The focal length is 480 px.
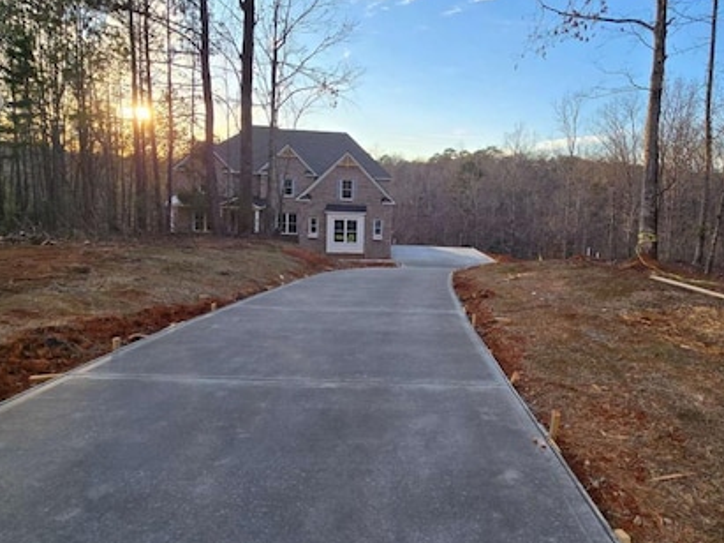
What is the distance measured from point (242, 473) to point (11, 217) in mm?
17680

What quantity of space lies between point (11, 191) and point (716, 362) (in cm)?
2538

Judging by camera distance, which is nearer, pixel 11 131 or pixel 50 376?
pixel 50 376

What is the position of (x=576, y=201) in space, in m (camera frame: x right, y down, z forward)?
(19.63, -6.37, 40.45)

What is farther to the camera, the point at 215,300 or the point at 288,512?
the point at 215,300

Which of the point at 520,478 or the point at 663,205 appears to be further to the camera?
the point at 663,205

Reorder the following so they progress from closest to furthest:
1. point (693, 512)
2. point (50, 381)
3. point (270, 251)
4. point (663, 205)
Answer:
point (693, 512)
point (50, 381)
point (270, 251)
point (663, 205)

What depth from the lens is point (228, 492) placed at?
2.41m

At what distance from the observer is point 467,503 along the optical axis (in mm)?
2254

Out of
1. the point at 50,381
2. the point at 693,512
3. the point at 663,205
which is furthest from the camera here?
the point at 663,205

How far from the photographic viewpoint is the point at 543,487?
2357 millimetres

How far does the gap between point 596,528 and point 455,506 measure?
0.62 meters

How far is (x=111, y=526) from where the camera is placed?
86.8 inches

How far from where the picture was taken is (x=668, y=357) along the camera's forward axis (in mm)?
4165

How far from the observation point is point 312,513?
2.22 meters

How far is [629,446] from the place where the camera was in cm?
278

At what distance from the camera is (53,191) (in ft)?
60.5

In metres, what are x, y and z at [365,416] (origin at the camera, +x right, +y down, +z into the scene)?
(0.05, 0.93, 3.23)

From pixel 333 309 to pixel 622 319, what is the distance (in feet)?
12.6

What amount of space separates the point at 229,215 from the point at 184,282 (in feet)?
48.8

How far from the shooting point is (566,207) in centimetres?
4056

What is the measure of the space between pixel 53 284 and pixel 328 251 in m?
18.5

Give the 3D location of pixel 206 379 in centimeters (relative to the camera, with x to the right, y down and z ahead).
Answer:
(-115, 81, 396)
